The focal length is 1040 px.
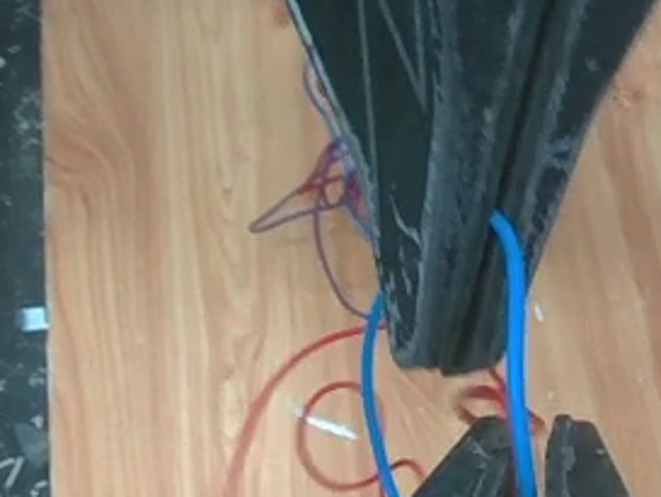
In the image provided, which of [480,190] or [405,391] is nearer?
[480,190]

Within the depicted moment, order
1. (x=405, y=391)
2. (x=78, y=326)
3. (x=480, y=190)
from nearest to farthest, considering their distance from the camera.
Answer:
(x=480, y=190) < (x=405, y=391) < (x=78, y=326)

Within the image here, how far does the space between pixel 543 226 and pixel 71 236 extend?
1.300 ft

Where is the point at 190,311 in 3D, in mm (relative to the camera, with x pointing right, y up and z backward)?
(-59, -28, -480)

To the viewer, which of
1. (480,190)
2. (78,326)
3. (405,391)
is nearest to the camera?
(480,190)

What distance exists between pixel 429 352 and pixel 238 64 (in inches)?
16.11

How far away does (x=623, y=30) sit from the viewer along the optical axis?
119mm

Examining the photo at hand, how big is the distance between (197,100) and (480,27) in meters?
0.419

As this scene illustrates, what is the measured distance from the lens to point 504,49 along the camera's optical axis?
0.116 metres

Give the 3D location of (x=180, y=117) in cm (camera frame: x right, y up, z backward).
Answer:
(-6.7, 6.1, -52.2)

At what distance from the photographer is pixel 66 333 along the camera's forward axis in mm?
482

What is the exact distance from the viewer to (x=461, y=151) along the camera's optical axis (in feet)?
0.402

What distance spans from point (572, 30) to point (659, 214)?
37.9 centimetres

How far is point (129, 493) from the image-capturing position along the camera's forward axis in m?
0.449

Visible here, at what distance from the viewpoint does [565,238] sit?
1.555 ft

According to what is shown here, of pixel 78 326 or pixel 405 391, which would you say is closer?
pixel 405 391

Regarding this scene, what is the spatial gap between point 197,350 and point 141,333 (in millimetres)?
26

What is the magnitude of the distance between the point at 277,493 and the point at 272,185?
0.471 ft

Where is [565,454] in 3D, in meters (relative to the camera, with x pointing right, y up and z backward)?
(0.028, -0.024, -0.120)

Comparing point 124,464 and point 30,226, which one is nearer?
point 124,464

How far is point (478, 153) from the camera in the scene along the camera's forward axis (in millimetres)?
123

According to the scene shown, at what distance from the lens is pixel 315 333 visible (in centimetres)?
46.9

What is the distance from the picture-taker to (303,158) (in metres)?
0.506
